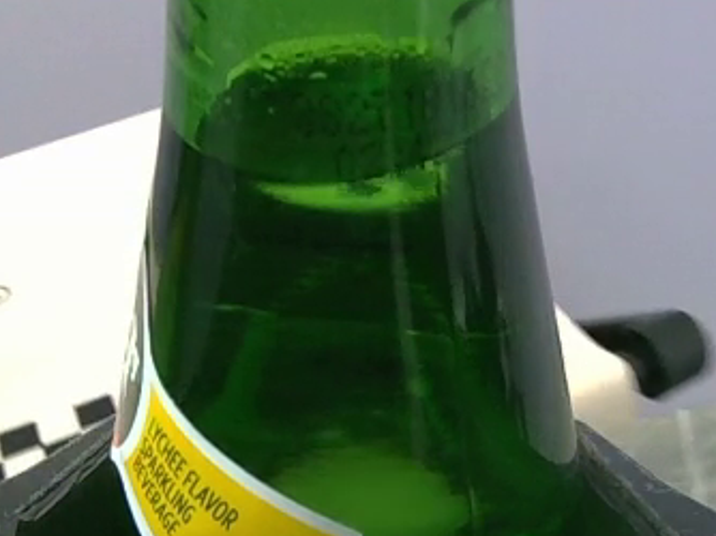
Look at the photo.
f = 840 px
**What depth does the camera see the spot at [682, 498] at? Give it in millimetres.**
100 mm

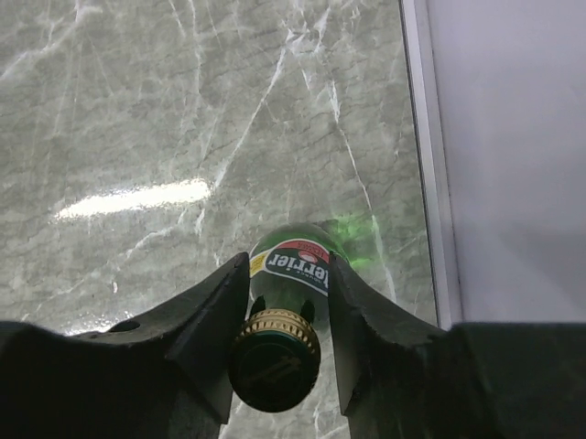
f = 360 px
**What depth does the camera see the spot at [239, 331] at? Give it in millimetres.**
110 mm

